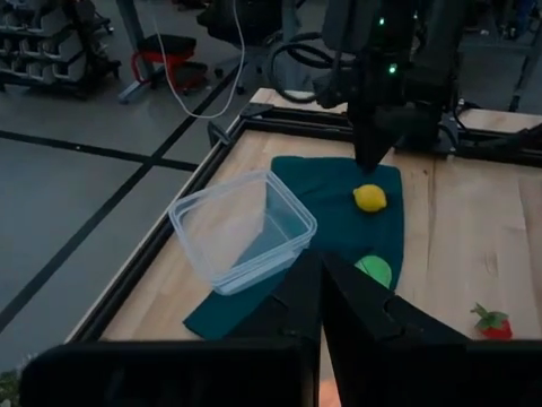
point (243, 80) range from camera ... 3.21 metres
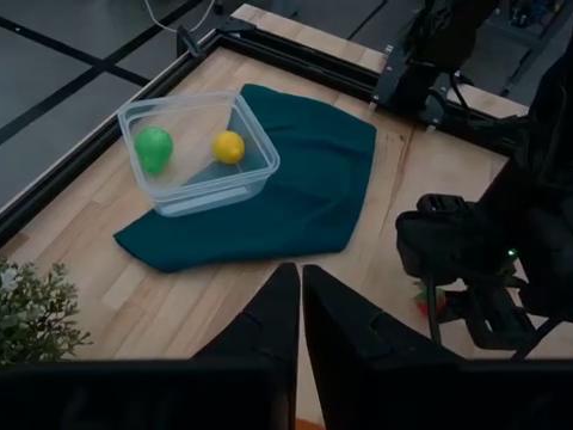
point (131, 400) range from camera ... 0.03 metres
